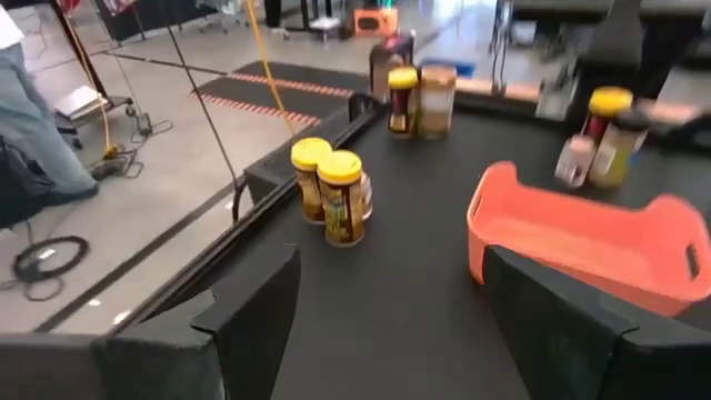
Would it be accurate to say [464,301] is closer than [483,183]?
Yes

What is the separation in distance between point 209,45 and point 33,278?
11.956 ft

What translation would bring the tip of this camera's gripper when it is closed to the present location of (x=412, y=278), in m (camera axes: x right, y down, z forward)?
(0.051, 0.065, 0.298)

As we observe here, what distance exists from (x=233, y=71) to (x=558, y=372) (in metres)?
3.985

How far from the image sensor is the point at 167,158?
2347 millimetres

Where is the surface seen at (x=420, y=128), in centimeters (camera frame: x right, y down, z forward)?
(11.3, -13.8, 66.0)

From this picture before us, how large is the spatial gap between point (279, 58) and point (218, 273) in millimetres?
3856

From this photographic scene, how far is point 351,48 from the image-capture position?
12.944 feet

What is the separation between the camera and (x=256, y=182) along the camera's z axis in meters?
1.114

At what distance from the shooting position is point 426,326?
1.182ft

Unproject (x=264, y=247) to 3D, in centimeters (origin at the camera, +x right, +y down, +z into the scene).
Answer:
(-11.9, 5.5, 45.7)

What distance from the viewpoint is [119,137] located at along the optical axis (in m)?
2.622

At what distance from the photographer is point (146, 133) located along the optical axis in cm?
263.3

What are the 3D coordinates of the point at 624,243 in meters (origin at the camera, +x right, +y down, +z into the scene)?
(0.307, 0.046, 0.410)

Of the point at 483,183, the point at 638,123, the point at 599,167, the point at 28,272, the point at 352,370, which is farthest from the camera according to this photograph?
the point at 28,272

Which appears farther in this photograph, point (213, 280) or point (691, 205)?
point (691, 205)

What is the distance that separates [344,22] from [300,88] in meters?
1.658

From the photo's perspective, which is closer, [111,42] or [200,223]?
[200,223]

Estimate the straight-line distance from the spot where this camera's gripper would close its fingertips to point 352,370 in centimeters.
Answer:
25.6

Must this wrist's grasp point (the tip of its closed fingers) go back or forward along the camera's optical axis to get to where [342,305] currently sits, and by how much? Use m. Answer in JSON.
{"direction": "forward", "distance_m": 0.274}

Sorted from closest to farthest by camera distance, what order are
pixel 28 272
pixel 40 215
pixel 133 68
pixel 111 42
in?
pixel 28 272
pixel 40 215
pixel 133 68
pixel 111 42

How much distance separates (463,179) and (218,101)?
2946 millimetres

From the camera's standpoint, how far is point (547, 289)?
0.248ft

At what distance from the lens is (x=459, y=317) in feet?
1.202

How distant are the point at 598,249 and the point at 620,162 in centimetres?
14.9

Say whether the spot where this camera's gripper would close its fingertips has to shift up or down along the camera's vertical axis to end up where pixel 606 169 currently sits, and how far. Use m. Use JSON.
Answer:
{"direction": "up", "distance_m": 0.068}

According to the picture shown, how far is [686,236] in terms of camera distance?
1.124 ft
